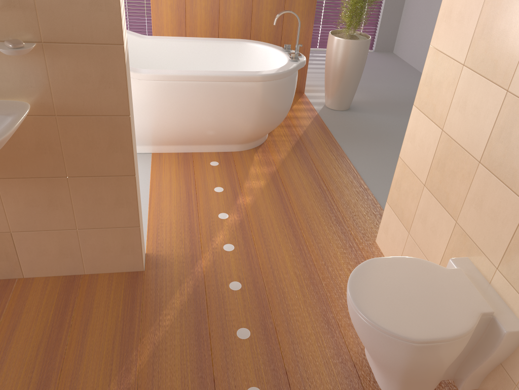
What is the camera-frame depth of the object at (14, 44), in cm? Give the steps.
Opposite edges: (4, 44), (24, 43)
True size parallel to the image plane ≈ 6.4 cm
Size in pixels = √((24 − 4)² + (44 − 43)²) = 20 px
Focal length ≈ 450 px
Depth = focal length × true size ÷ size in pixels = 450 × 6.4 ÷ 20 = 144.0 cm
